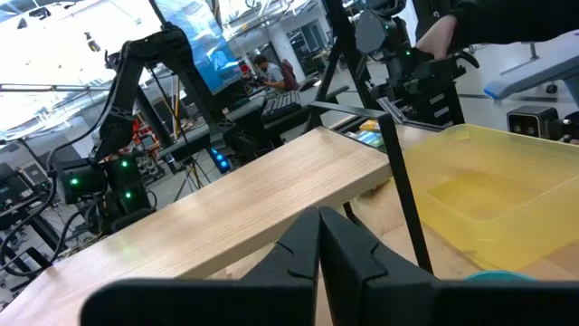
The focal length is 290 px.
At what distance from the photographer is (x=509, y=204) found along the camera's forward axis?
1.061 ft

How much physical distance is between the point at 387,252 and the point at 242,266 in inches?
15.66

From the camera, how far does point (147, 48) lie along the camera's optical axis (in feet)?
1.966

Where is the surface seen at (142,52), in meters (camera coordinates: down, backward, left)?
(-0.231, -0.592, 0.305)

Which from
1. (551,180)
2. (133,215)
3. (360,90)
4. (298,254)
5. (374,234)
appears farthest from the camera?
(360,90)

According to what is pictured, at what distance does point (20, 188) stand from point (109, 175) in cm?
290.4

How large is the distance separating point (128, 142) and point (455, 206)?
0.557 metres

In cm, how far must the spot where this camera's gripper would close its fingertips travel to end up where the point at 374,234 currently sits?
29.0

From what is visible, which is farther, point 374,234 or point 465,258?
point 374,234

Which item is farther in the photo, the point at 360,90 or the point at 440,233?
the point at 360,90

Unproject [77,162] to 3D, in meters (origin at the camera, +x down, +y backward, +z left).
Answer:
(-0.006, -0.516, 0.382)

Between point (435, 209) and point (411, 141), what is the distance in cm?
30.3

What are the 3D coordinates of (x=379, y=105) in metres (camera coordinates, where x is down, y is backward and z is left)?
(-0.150, -0.729, -0.218)

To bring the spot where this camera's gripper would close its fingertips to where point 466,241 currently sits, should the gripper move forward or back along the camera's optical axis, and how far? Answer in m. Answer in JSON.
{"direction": "forward", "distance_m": 0.175}

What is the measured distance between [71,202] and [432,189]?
59.4cm

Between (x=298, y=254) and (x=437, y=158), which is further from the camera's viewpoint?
(x=437, y=158)

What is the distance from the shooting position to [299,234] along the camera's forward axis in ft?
0.263

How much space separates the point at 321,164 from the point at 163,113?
1063 millimetres

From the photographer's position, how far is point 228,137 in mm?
724

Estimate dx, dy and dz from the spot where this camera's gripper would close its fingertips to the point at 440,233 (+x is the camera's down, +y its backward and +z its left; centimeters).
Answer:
(5.7, -21.9, -15.7)

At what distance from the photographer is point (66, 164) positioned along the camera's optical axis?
0.506m

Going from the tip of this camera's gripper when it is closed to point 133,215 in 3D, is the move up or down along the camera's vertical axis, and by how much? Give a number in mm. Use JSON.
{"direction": "down", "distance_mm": 68}

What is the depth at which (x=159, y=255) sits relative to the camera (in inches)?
9.26

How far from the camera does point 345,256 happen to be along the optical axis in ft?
0.234

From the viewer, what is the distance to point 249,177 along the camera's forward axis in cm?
31.0

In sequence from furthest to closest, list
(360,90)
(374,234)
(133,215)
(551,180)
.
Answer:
1. (360,90)
2. (133,215)
3. (374,234)
4. (551,180)

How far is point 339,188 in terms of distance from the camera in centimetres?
20.7
